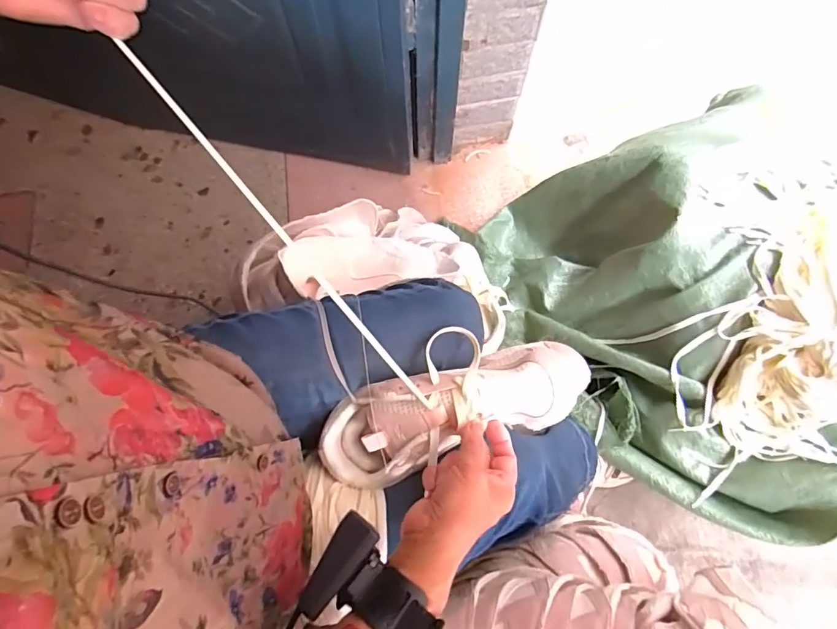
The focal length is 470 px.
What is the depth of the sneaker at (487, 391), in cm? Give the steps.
Opposite edges: (318, 456), (584, 359)
Physical size across the view ≈ 27.9 cm
Size in pixels = √((584 - 318)² + (456 - 359)²) = 283 px
Distance from the camera = focal length · physical size / size in pixels = 470 · 27.9 / 283 = 46.3 cm
